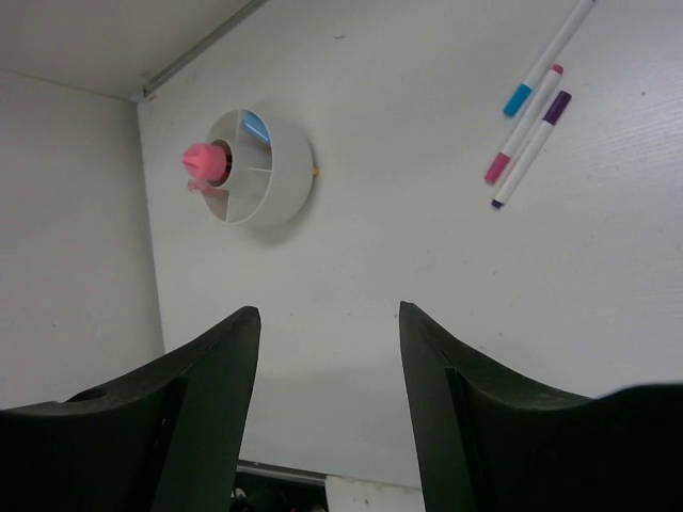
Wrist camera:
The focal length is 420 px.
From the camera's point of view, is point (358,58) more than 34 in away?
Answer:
No.
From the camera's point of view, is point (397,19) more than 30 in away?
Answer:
No.
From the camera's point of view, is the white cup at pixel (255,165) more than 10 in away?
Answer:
Yes.
